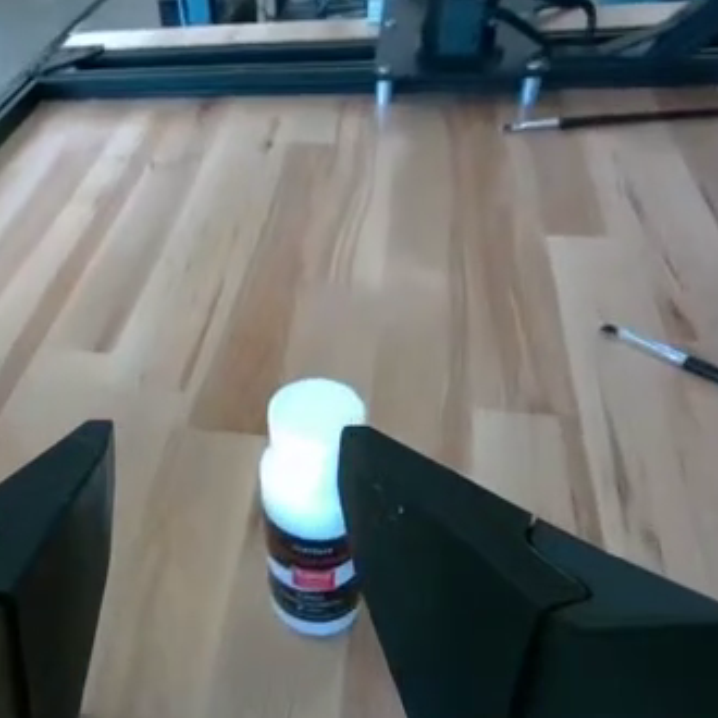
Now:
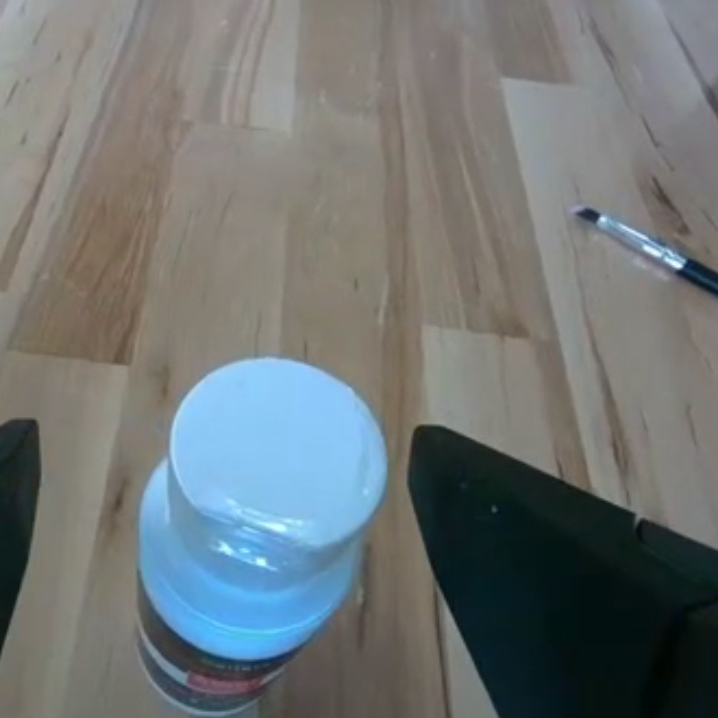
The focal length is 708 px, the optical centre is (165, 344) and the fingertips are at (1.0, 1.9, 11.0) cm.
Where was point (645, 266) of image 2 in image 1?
[658, 363]
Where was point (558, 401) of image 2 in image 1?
[575, 457]
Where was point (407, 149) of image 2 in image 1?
[468, 289]
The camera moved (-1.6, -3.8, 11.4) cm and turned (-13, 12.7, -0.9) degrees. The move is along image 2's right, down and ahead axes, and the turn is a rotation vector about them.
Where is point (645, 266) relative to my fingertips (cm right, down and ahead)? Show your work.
Same point in image 1: (658, 363)
Lens distortion: small
Without the rotation = (658, 363) rotated by (13, -12.7, 0.9) degrees = (460, 213)
Disparity in x = 460 - 645 = -185 px
Pixels from centre = 460 - 165 = 295 px
Depth = (focal length * move right - pixels from centre * move ahead) / disparity = (708 * (-1.6) - 295 * 11.4) / (-185) = (-1132.8 - 3363) / (-185) = -4495.8 / (-185) = 24.3 cm
Right of the camera ≈ 16.7 cm
Down from the camera ≈ -2.7 cm
Offset = (right, down, depth) - fingertips = (16.7, -2.7, 24.3) - (1.0, 1.9, 11.0) = (15.7, -4.6, 13.3) cm
Between the fingers? no
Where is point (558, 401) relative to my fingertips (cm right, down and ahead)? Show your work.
Same point in image 1: (575, 457)
Lens distortion: small
Without the rotation = (575, 457) rotated by (13, -12.7, 0.9) degrees = (383, 296)
Disparity in x = 383 - 558 = -175 px
Pixels from centre = 383 - 165 = 218 px
Depth = (focal length * move right - pixels from centre * move ahead) / disparity = (708 * (-1.6) - 218 * 11.4) / (-175) = (-1132.8 - 2485.2) / (-175) = -3618 / (-175) = 20.7 cm
Right of the camera = (x - centre x) * depth / focal length = (558 - 165) * 20.7 / 708 = 11.5 cm
Down from the camera = (y - centre y) * depth / focal length = (401 - 344) * 20.7 / 708 = 1.7 cm
Offset = (right, down, depth) - fingertips = (11.5, 1.7, 20.7) - (1.0, 1.9, 11.0) = (10.5, -0.2, 9.7) cm
Between the fingers? no
